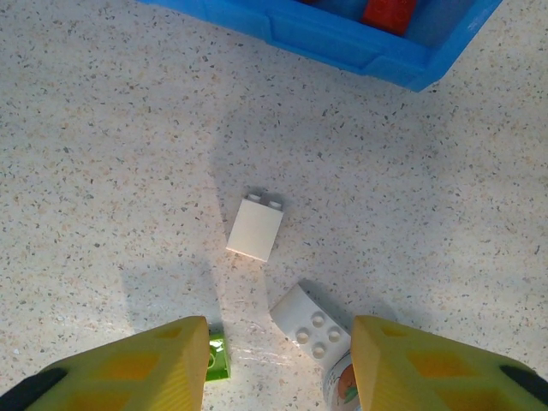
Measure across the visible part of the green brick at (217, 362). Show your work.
Actual size: about 3.3 cm
Edges: (217, 334), (217, 380)
Size in the image = 380 - 334 = 46 px
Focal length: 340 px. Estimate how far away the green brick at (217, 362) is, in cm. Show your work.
Depth = focal length * actual size / size in the image = 340 * 3.3 / 46 = 24.4 cm
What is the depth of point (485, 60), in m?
0.26
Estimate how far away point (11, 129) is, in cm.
24.5
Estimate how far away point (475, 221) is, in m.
0.26
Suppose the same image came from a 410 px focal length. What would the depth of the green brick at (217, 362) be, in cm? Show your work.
Depth = focal length * actual size / size in the image = 410 * 3.3 / 46 = 29.4 cm
